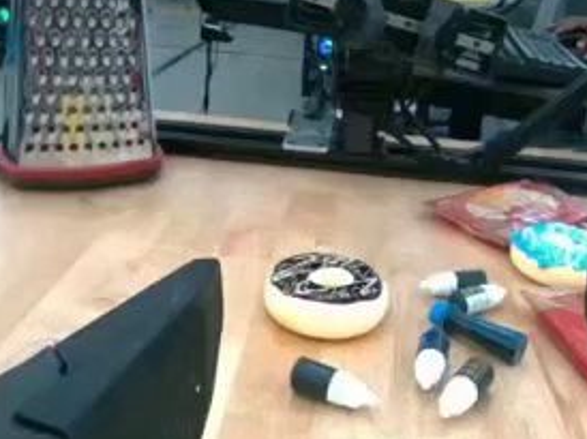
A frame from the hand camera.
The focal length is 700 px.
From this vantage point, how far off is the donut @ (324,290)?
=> From the lens, the donut @ (324,290) is about 45.0 centimetres away.
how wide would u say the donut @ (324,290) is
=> The donut @ (324,290) measures 7.9 centimetres across.
